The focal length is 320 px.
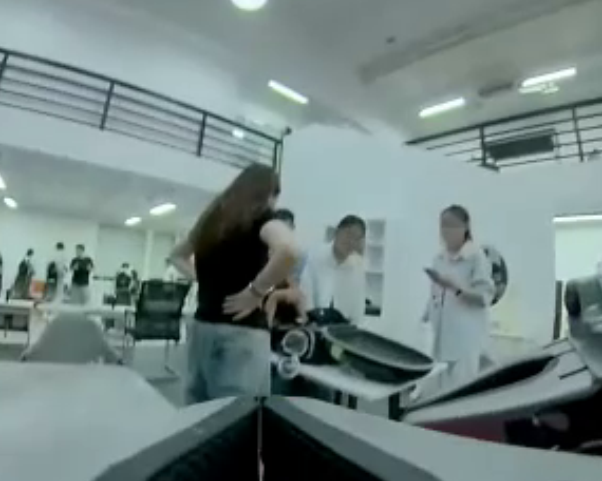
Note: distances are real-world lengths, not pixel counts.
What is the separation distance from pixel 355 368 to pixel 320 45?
6419 mm

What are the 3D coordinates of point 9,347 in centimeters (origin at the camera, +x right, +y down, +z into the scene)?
(-348.3, 132.1, 280.5)

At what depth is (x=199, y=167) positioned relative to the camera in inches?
179.05

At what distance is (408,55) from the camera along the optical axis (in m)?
5.83

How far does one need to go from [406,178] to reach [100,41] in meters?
4.59

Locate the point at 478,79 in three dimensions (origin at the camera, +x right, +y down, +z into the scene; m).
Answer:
(3.948, -3.490, 6.254)

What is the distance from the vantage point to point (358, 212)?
4.01 m

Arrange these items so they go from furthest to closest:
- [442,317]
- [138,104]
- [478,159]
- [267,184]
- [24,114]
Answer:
[478,159] > [138,104] > [24,114] > [442,317] > [267,184]

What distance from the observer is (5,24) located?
2.62 meters

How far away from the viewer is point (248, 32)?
4914mm

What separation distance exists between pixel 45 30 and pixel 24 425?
503.1 cm

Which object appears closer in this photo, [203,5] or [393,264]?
[393,264]

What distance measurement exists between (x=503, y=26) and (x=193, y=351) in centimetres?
711.3

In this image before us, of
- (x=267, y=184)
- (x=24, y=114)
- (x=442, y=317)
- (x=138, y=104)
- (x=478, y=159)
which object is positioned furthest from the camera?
(x=478, y=159)

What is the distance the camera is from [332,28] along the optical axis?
208.23 inches

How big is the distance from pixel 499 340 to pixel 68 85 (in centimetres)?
565.7

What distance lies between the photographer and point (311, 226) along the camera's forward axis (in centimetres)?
441.2

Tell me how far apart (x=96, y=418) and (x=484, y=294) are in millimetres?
1914

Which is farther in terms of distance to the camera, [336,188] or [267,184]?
[336,188]

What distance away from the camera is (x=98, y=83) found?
3608mm

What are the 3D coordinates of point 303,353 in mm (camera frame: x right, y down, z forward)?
(15, 466, 1276)

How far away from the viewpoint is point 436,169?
352.0cm

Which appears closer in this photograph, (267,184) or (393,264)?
(267,184)
